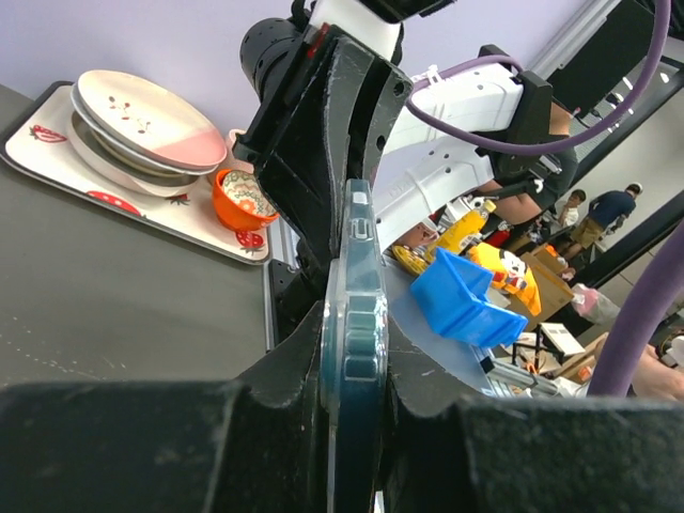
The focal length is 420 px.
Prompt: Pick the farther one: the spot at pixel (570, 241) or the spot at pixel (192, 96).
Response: Between the spot at pixel (570, 241) and the spot at pixel (192, 96), the greater distance from the camera belongs to the spot at pixel (570, 241).

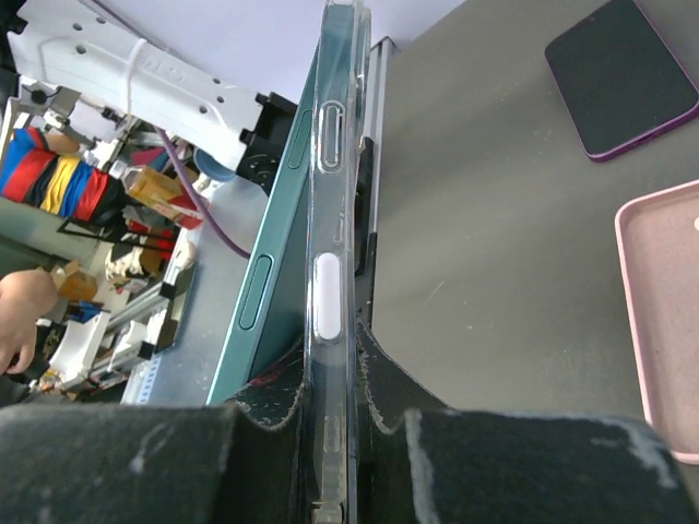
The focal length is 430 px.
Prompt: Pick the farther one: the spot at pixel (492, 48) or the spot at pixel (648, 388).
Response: Between the spot at pixel (492, 48) and the spot at pixel (648, 388), the greater distance from the camera belongs to the spot at pixel (492, 48).

